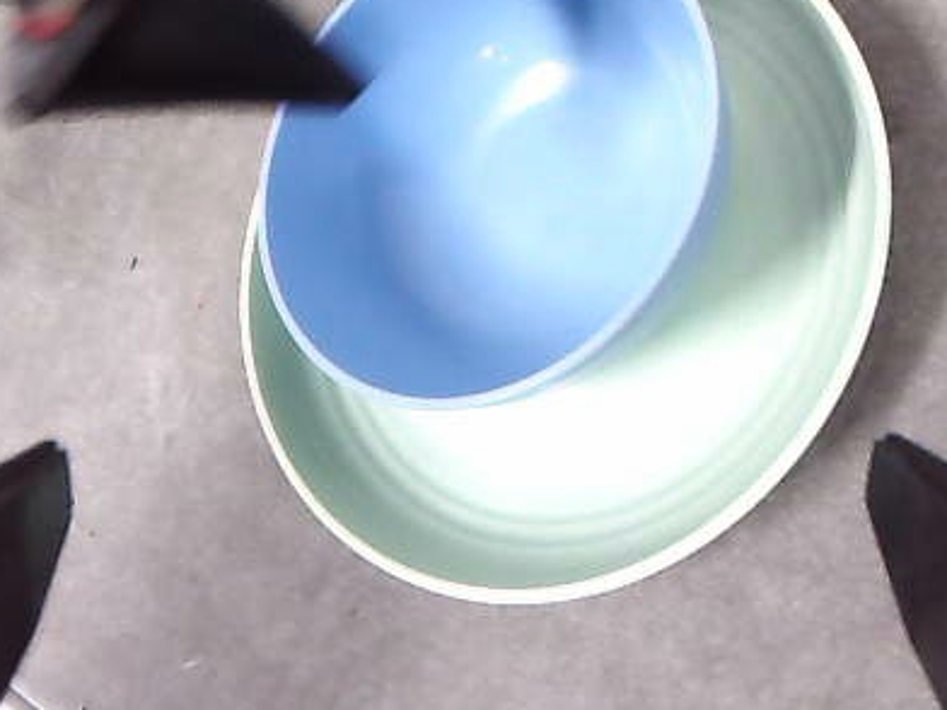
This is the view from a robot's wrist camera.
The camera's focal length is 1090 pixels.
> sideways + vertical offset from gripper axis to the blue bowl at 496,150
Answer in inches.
0.3 in to the right, 1.3 in down.
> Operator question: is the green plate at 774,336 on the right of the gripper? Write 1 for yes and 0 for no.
1
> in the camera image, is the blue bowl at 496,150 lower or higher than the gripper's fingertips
Higher.
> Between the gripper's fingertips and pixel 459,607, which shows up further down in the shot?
Pixel 459,607.
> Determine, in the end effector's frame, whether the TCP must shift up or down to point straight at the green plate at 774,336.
Down.
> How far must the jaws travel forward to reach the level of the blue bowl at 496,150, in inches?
About 8.7 in.
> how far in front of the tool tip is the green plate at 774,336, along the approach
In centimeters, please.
About 14.6 cm.
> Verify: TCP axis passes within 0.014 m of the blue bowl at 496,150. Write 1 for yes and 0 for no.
0
